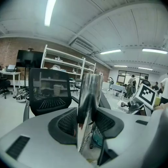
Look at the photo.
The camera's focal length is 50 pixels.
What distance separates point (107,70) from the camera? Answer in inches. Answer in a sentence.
From where the picture was taken, point (107,70) is about 240.8 in away.
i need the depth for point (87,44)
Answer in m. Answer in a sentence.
Along the camera's viewing axis, point (87,44) is 2.577 m out.
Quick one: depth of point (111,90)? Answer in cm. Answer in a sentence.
Looking through the camera, point (111,90) is about 535.5 cm away.
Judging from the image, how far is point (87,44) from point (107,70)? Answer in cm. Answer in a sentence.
The vector from point (87,44) to point (107,70) has a length of 460.9 cm.
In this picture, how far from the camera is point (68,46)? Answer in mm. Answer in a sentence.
Seen from the camera, point (68,46) lies at a depth of 2618 mm.
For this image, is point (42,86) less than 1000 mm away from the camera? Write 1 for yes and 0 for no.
1
